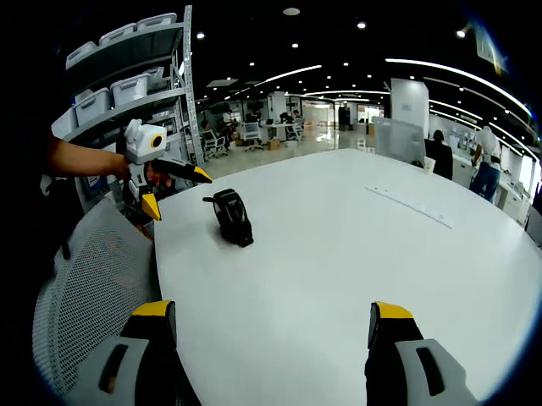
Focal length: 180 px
**What's nearer the camera in this picture, the surface at column 348, row 276 or the surface at column 353, row 230?**
the surface at column 348, row 276

**Distance of the surface at column 312, row 116 relative to the surface at column 353, row 230? (in m)**
around 5.680 metres

**Tell me the distance from the camera to the surface at column 408, row 120. (in m)**
around 3.257 metres

**Which has the lower depth value, the surface at column 290, row 150 or the surface at column 312, row 116?**
the surface at column 290, row 150

**which is nearer, the surface at column 263, row 225 or the surface at column 323, row 183**
the surface at column 263, row 225

**Find the real distance, not the image one, between the surface at column 290, row 150 and the surface at column 263, row 225. (in m)**
around 4.135 metres

**how far between the surface at column 408, row 120 and the surface at column 323, row 183
(in m)**
around 5.026 metres

